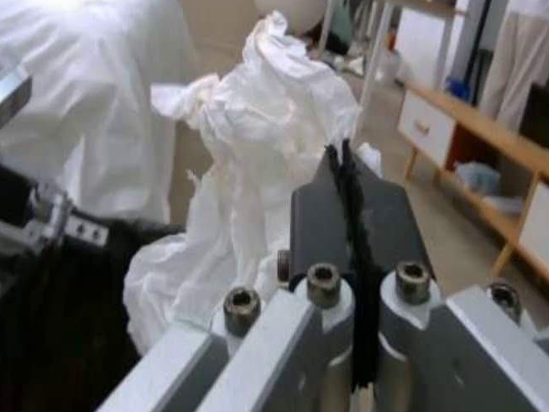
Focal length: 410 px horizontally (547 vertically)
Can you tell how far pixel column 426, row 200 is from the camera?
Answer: Roughly 2.06 meters
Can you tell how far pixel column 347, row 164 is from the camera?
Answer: Roughly 0.12 meters
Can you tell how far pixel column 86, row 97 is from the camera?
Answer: Roughly 0.64 meters
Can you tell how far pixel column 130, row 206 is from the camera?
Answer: Roughly 0.67 meters
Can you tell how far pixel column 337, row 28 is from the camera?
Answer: Roughly 5.13 meters
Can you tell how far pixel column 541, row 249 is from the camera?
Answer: Roughly 1.37 meters
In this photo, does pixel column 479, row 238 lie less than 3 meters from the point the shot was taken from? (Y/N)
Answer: Y
